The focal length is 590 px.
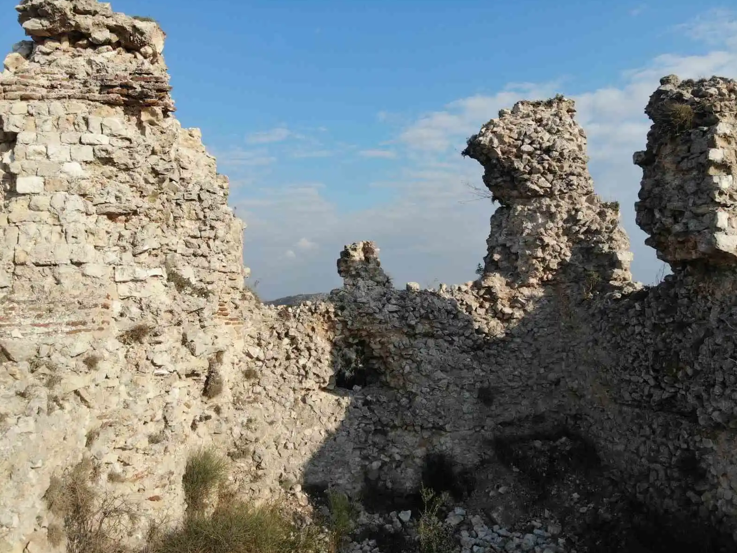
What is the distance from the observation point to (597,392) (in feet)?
29.0

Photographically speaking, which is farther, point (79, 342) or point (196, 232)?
point (196, 232)

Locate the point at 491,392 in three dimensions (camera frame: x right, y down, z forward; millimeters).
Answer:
(1929, 1814, 9293)

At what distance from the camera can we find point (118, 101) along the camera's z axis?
247 inches

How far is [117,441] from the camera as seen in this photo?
570 cm

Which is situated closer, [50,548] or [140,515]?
[50,548]

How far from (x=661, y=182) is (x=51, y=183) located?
23.7 feet

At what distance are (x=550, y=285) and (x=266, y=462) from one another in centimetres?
520

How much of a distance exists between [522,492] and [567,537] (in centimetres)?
94

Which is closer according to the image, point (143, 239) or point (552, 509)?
point (143, 239)

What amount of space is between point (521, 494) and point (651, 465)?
178cm

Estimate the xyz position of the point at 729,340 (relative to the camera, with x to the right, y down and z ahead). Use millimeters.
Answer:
(4062, 723, 6660)

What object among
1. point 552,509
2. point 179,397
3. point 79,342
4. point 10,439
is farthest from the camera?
point 552,509

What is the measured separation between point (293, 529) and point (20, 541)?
12.3 feet

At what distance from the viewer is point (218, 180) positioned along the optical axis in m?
8.79

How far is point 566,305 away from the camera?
374 inches

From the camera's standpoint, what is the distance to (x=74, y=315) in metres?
5.56

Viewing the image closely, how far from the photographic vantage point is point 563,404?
370 inches

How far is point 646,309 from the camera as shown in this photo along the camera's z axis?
8.01 meters

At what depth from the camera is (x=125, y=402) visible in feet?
19.2

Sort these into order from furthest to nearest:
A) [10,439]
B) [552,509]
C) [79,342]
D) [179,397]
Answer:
[552,509] → [179,397] → [79,342] → [10,439]

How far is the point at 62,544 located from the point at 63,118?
13.2ft

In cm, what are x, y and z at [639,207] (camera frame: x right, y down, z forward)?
(368, -93, 804)
